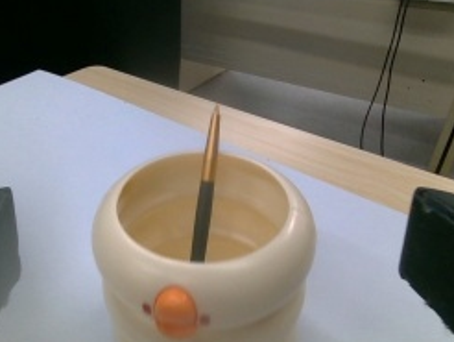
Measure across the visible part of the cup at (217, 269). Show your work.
Real size ≈ 8.8 cm
Edges: (98, 269), (309, 269)
Size in pixels = 309 - 98 = 211 px
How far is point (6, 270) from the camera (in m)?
0.08
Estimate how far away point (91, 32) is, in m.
1.02
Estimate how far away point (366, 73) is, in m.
1.33
